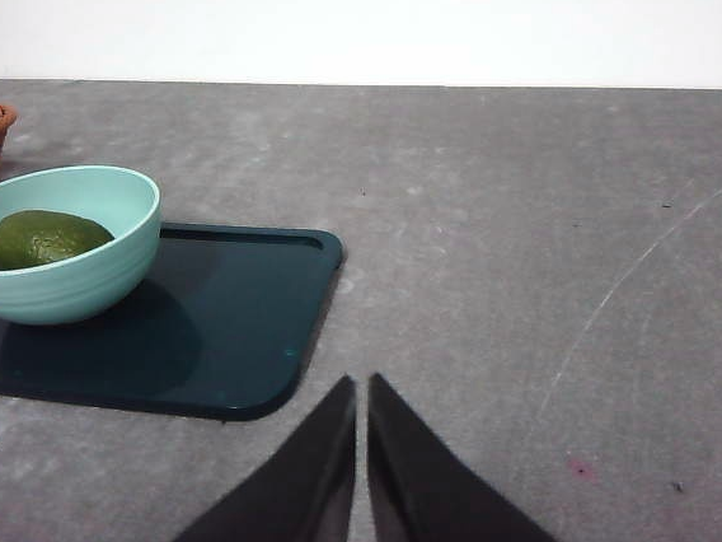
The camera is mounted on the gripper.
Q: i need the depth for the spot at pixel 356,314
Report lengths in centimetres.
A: 33.4
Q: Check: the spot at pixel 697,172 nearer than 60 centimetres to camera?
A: yep
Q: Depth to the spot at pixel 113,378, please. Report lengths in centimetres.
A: 29.5
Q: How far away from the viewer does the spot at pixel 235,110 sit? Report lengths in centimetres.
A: 63.8
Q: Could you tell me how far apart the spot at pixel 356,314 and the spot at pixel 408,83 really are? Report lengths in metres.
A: 0.434
